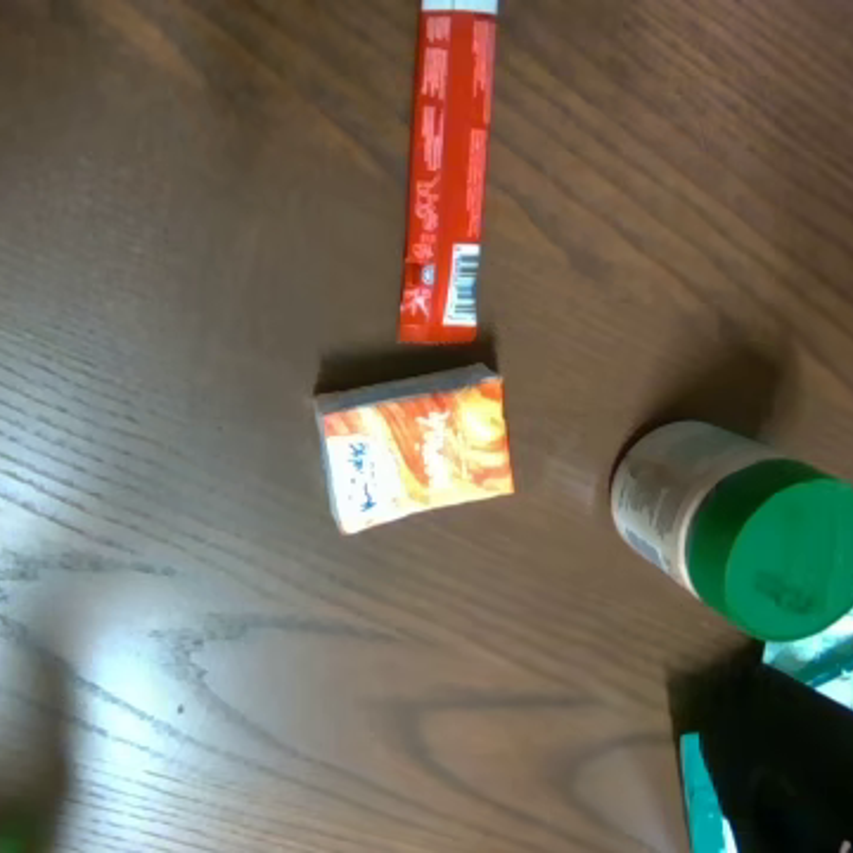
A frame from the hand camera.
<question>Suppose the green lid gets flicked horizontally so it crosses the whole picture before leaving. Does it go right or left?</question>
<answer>Left</answer>
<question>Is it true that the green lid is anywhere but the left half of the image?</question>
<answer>Yes</answer>
